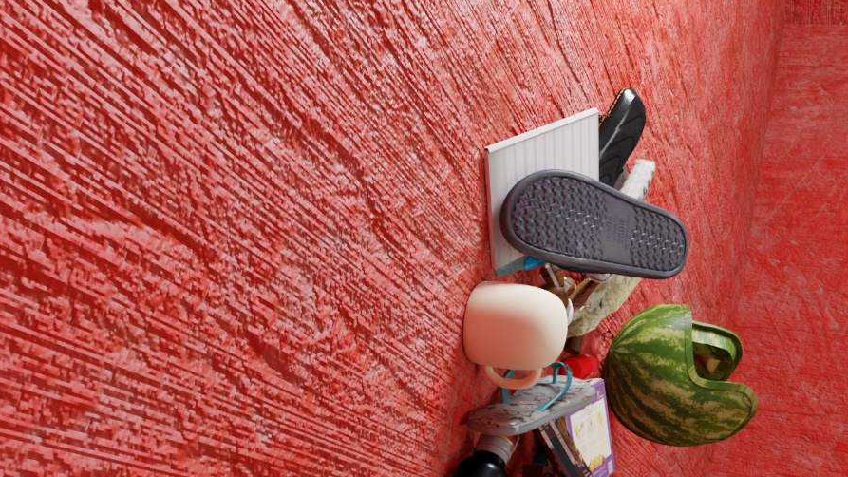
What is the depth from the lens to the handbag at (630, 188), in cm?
126.8
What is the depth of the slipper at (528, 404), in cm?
107.0
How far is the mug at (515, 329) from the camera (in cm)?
97.5
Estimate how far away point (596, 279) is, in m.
1.33
